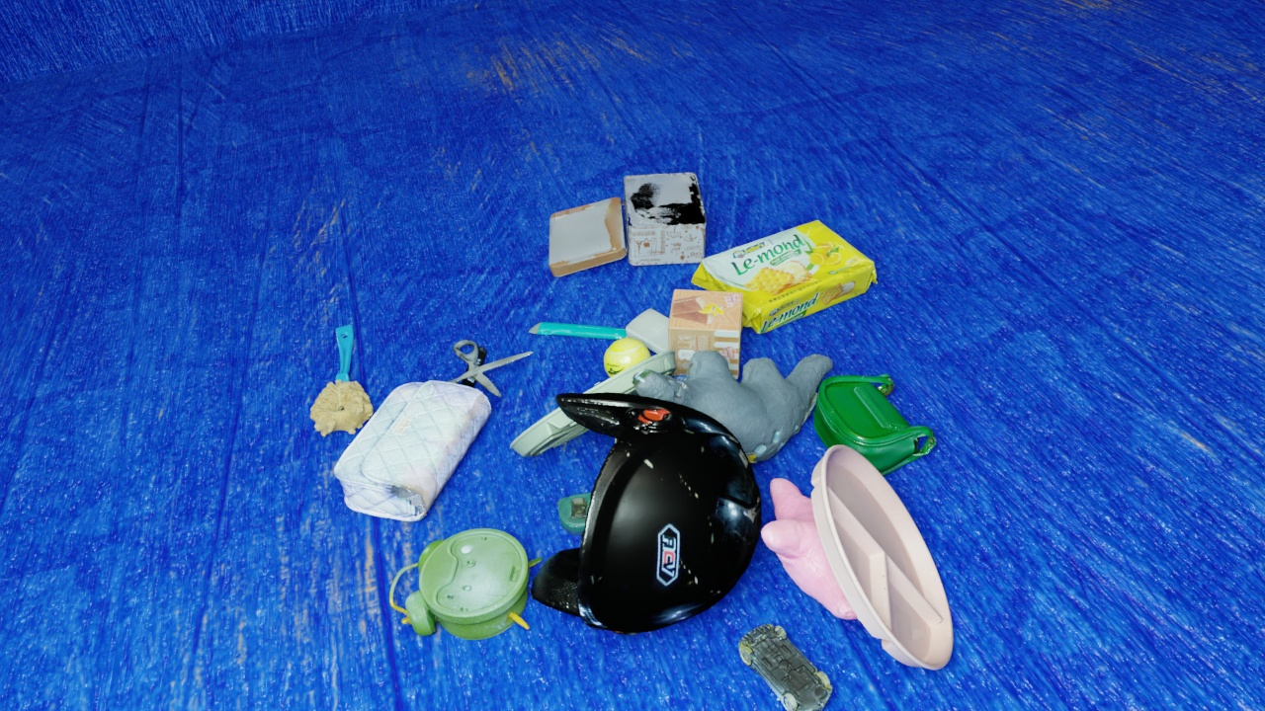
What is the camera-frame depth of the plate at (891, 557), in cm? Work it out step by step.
Edge pixels: (828, 448), (936, 669)
True span across the line of sight ≈ 24.1 cm
Span in the image = √((936 − 828)² + (669 − 448)²) = 246 px
Focal length ≈ 910 px
Distance = focal length × true span ÷ span in the image = 910 × 24.1 ÷ 246 = 89.2 cm
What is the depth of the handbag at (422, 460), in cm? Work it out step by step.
Edge pixels: (453, 382), (365, 514)
True span across the line of sight ≈ 20.0 cm
Span in the image = √((453 − 365)² + (514 − 382)²) = 159 px
Distance = focal length × true span ÷ span in the image = 910 × 20.0 ÷ 159 = 114.5 cm
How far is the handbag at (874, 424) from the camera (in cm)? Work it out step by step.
Edge pixels: (815, 430), (931, 430)
True span across the line of sight ≈ 14.3 cm
Span in the image = 931 − 815 = 116 px
Distance = focal length × true span ÷ span in the image = 910 × 14.3 ÷ 116 = 112.2 cm
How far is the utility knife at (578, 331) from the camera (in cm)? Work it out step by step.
Edge pixels: (530, 328), (627, 334)
True span across the line of sight ≈ 14.4 cm
Span in the image = √((627 − 530)² + (334 − 328)²) = 97 px
Distance = focal length × true span ÷ span in the image = 910 × 14.4 ÷ 97 = 135.1 cm
